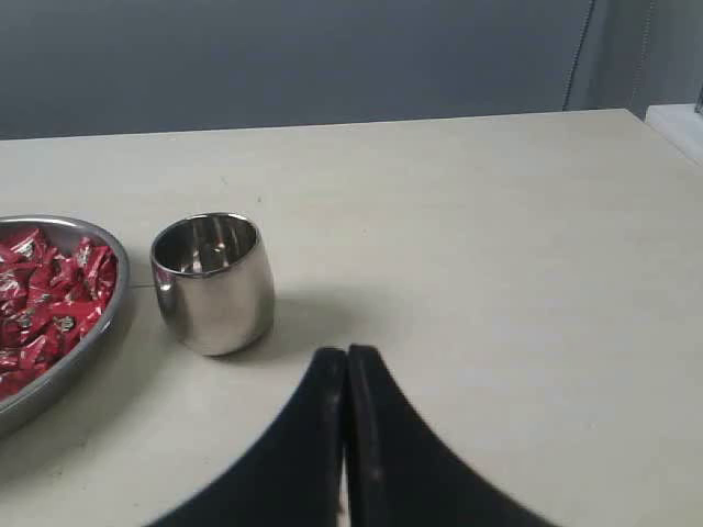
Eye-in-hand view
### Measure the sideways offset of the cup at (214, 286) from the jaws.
left 7.6 cm

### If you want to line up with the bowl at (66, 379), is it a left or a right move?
left

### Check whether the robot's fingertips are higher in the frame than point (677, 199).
no

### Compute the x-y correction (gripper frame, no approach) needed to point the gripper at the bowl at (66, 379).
left 16.3 cm, then down 11.6 cm

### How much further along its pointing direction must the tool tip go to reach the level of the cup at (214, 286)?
18.7 cm

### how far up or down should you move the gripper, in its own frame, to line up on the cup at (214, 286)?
down 6.4 cm

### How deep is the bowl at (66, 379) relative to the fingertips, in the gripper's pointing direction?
17.1 cm

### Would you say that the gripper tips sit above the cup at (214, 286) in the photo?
no

